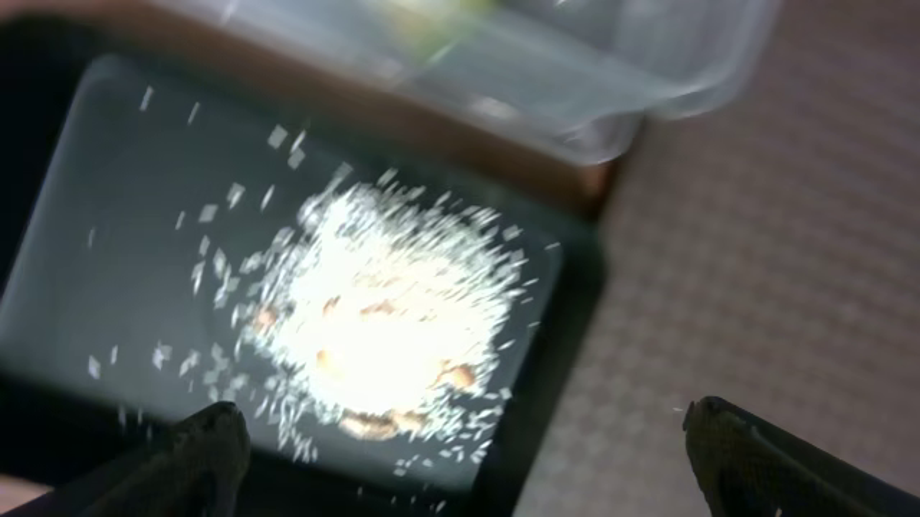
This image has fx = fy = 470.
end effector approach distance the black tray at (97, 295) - 12 centimetres
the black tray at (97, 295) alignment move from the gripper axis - 17 centimetres to the left, 4 centimetres down
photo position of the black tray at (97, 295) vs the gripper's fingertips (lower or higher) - higher
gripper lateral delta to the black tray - 17 centimetres to the left
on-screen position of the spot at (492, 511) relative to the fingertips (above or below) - below
